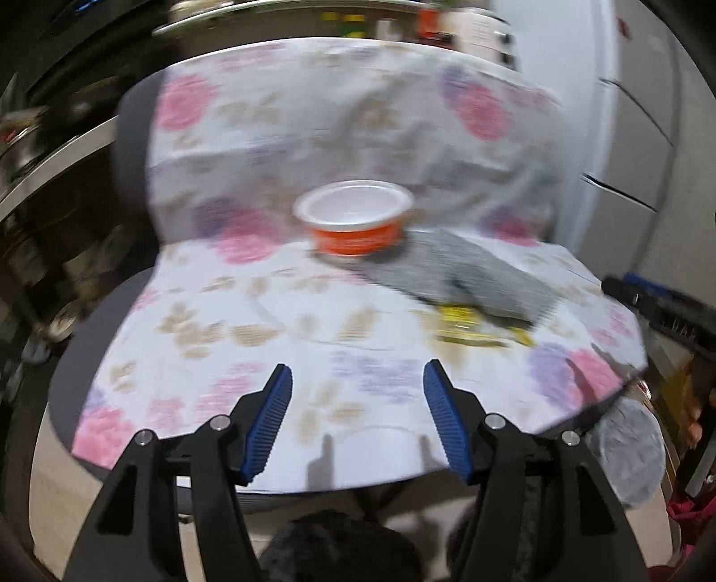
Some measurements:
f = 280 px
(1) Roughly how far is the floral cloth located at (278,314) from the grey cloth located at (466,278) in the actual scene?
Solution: 8.2 inches.
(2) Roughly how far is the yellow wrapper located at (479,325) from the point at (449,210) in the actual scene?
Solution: 10.4 inches.
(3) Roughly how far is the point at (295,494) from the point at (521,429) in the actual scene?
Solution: 7.3 inches.
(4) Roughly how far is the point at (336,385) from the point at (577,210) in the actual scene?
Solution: 27.5 inches.
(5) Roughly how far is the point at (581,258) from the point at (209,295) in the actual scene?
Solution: 32.3 inches.
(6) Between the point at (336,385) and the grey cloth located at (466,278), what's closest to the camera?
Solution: The point at (336,385).
